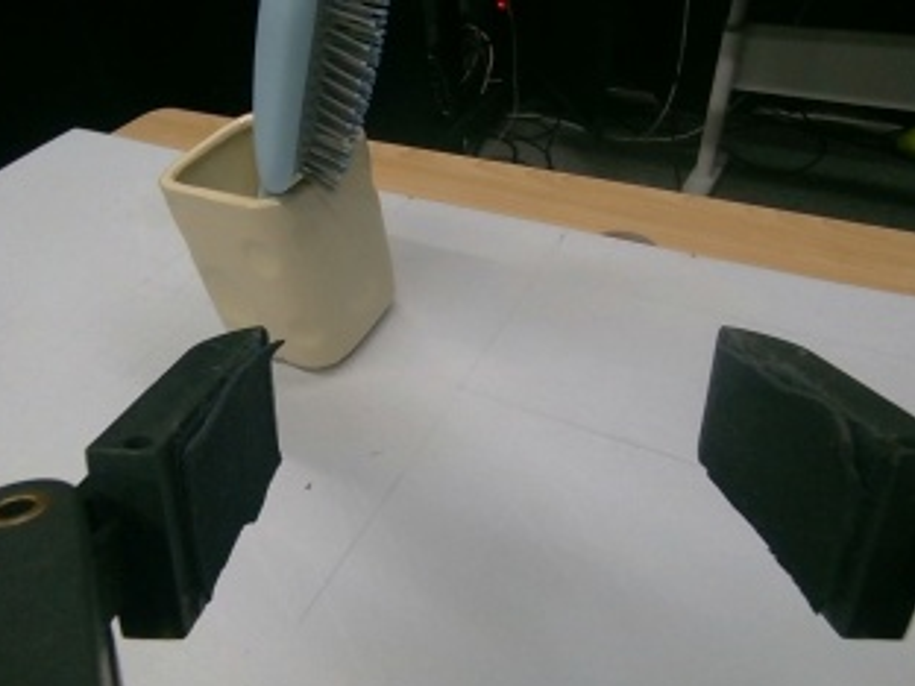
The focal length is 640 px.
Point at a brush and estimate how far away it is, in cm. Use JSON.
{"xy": [321, 36], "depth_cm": 21.3}
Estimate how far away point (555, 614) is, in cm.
23.8
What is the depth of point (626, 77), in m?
1.673
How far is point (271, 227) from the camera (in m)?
0.275
